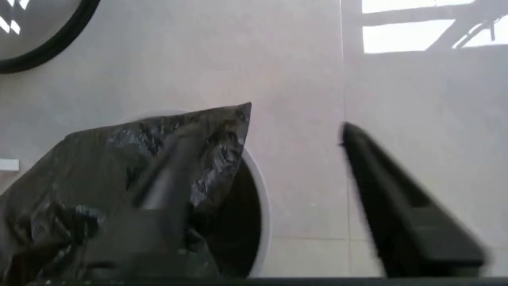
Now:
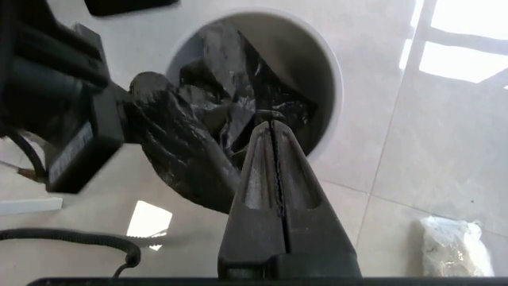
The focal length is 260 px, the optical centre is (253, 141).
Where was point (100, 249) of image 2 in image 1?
out of view
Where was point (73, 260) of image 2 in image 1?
out of view
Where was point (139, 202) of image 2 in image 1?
out of view
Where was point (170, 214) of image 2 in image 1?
out of view
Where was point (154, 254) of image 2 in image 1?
out of view
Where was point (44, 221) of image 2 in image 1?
out of view
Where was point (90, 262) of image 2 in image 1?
out of view
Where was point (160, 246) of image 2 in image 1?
out of view
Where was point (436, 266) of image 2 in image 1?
out of view
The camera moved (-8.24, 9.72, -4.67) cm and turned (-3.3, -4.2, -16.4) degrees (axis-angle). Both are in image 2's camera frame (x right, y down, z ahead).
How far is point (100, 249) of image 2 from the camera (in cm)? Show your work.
In image 1: out of view, so can't triangulate
Depth ≈ 53.4 cm
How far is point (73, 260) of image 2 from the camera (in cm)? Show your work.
In image 1: out of view, so can't triangulate
Depth ≈ 53.4 cm
